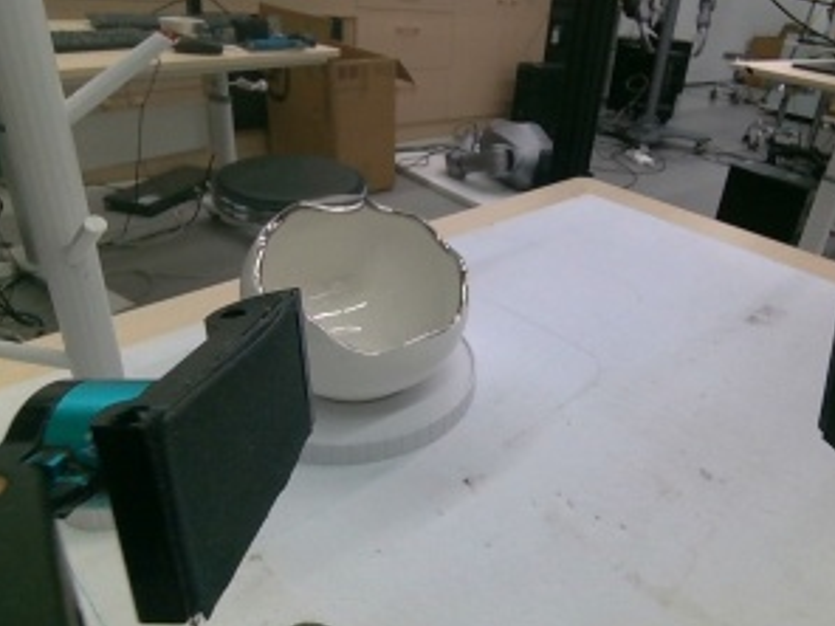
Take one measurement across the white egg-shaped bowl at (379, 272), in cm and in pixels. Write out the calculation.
Actual span ≈ 13.1 cm
Edge pixels: (298, 203), (427, 377)
Apparent span = sqrt((427 - 298)^2 + (377 - 203)^2) = 217 px
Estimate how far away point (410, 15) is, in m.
2.916
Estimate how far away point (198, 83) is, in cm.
210.4
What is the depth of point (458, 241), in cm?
63.6
